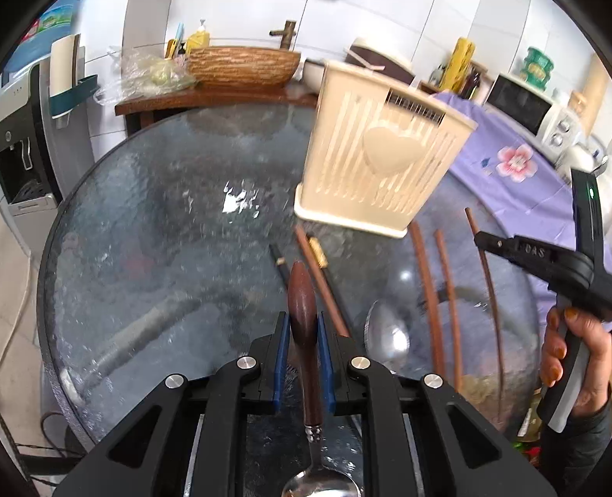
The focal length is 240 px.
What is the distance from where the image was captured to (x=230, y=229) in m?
0.216

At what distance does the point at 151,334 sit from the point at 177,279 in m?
0.051

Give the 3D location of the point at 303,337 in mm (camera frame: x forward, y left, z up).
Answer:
(111, 1, -44)

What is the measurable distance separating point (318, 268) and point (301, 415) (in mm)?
118

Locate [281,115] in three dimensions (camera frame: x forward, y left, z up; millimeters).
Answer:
(474, 54, 301)

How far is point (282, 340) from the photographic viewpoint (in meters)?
0.093

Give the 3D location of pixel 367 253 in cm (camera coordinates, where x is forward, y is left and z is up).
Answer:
(23.3, -6.2, -0.5)

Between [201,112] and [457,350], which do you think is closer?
[457,350]

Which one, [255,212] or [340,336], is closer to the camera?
[340,336]

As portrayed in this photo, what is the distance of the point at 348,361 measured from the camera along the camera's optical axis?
0.078 meters

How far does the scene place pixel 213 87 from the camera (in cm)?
57.0

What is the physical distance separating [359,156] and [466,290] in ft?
0.652

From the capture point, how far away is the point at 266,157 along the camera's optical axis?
322 millimetres

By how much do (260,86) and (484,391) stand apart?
0.842 meters

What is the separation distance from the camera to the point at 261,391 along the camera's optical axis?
0.217 ft

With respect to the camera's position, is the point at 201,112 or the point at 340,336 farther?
the point at 201,112

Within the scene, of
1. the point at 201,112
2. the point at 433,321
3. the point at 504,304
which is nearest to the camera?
the point at 433,321

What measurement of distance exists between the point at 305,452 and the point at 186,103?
0.765 metres

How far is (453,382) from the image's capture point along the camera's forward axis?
0.153 metres

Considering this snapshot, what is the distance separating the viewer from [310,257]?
20.6 centimetres

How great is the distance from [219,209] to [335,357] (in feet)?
0.645

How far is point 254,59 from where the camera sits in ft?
1.637

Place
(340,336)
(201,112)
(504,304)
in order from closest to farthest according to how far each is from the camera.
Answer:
(340,336)
(504,304)
(201,112)
